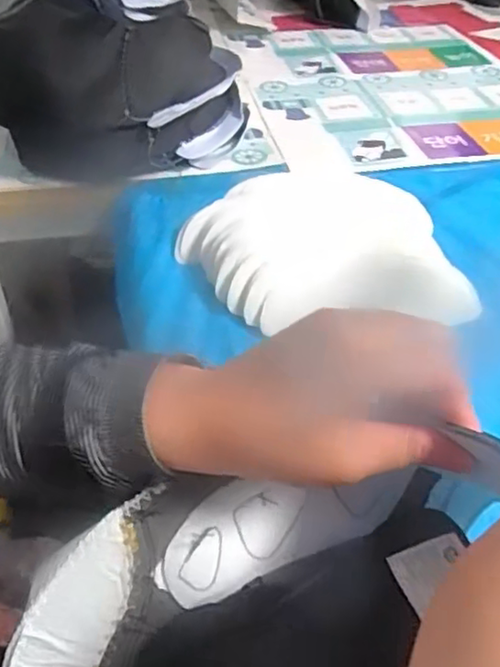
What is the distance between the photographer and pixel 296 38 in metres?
1.019

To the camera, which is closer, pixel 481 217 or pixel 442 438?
pixel 442 438

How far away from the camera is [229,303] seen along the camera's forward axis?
1.672 feet

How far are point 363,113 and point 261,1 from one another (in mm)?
499

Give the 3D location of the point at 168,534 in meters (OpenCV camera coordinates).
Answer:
(-0.041, 0.099, 0.315)

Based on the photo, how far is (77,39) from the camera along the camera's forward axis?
0.572m

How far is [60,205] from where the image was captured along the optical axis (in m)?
0.661

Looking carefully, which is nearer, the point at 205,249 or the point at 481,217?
the point at 205,249

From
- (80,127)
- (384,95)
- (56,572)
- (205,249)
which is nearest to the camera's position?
(56,572)

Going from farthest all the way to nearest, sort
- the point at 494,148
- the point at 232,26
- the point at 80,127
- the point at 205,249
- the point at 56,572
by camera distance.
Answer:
1. the point at 232,26
2. the point at 494,148
3. the point at 80,127
4. the point at 205,249
5. the point at 56,572

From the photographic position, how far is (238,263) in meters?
0.517

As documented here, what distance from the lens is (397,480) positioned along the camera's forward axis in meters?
0.347

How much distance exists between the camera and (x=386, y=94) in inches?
34.26

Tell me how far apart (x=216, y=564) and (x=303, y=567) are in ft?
0.151

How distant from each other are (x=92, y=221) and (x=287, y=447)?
466 millimetres

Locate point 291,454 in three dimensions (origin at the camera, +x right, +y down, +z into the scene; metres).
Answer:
(0.017, 0.051, 0.270)

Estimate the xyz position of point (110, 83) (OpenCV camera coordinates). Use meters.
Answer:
(-0.139, -0.248, 0.608)

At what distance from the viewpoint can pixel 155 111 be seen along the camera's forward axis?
62.0 cm

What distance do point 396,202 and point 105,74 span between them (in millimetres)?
313

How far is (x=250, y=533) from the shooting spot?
1.077 feet

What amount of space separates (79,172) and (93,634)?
1.612ft

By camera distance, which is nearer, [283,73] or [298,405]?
[298,405]

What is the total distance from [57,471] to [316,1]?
0.904 metres
